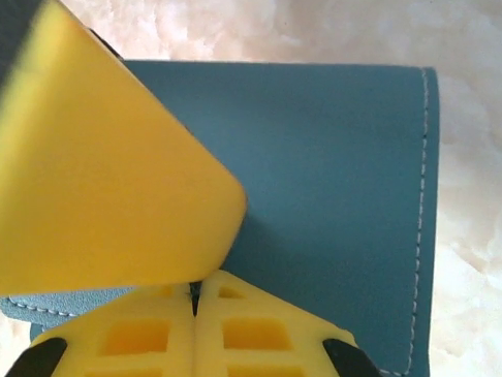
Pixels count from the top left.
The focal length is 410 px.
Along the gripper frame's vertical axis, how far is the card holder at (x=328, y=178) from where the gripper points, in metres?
up: 0.022 metres
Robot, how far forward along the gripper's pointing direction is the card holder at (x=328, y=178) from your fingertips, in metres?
0.014 metres
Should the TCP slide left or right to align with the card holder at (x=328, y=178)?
right
